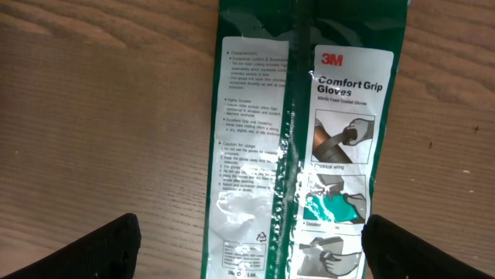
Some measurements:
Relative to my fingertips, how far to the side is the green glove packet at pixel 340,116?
Maybe 6.8 cm to the right.
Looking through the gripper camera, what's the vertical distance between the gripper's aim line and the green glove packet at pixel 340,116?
Moving 0.6 cm up aligns it.
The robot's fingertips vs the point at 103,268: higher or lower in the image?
The robot's fingertips are higher in the image.
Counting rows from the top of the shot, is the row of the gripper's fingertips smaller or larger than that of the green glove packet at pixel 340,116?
The row number is larger for the gripper's fingertips.
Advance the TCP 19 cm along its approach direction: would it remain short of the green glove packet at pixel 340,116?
No
